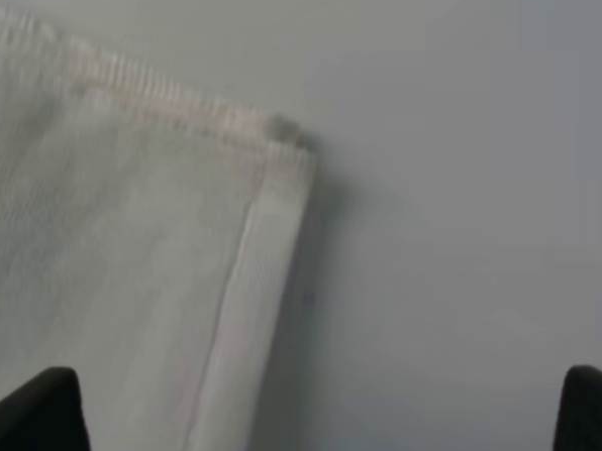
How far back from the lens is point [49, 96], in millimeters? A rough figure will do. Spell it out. Two hundred four millimetres.
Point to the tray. No tray in view.
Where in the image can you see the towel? [125, 269]
